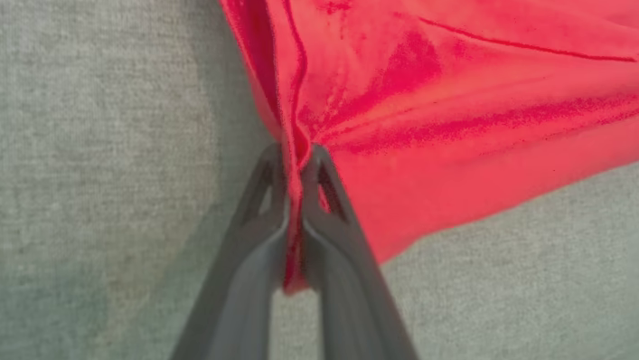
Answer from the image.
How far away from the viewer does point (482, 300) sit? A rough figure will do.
~6 in
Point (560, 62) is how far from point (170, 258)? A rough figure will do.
~6 in
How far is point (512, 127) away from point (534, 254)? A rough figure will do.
~2 in
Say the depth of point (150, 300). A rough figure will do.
~4 in
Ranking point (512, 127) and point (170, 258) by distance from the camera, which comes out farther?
point (512, 127)
